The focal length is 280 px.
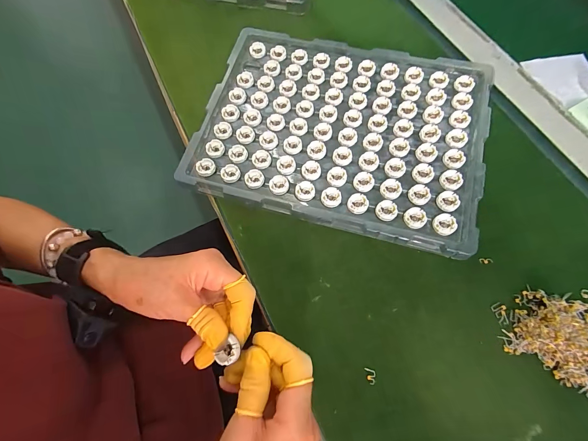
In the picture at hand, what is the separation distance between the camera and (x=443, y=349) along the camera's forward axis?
0.274 metres

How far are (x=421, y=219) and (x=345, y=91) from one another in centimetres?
19.5

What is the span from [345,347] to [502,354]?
0.150 m

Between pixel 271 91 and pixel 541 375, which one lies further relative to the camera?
pixel 271 91

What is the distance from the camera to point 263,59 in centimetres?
39.6

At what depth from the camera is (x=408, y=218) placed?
308mm

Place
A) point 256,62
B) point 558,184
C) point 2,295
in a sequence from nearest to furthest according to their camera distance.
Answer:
1. point 2,295
2. point 558,184
3. point 256,62

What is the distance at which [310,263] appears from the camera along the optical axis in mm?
310

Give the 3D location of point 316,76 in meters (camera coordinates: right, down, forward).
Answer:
(0.031, -0.196, 0.378)

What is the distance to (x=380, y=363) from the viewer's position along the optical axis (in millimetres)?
273

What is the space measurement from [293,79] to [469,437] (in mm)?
437

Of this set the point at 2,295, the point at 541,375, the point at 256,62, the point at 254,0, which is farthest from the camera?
the point at 254,0

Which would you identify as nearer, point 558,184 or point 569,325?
point 569,325

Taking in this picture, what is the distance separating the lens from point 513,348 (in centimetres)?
26.7

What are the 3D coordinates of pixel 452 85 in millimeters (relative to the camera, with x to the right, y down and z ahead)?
(205, -175, 361)

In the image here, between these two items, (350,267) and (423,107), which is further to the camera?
(423,107)

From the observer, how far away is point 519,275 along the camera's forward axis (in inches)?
11.31

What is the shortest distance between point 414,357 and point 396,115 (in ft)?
0.912

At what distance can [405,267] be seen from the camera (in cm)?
30.0

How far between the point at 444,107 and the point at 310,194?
20.5cm

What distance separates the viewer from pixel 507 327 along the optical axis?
273 mm

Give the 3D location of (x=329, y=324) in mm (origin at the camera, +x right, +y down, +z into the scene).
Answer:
(37, 108, 288)

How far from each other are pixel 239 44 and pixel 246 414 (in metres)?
0.435
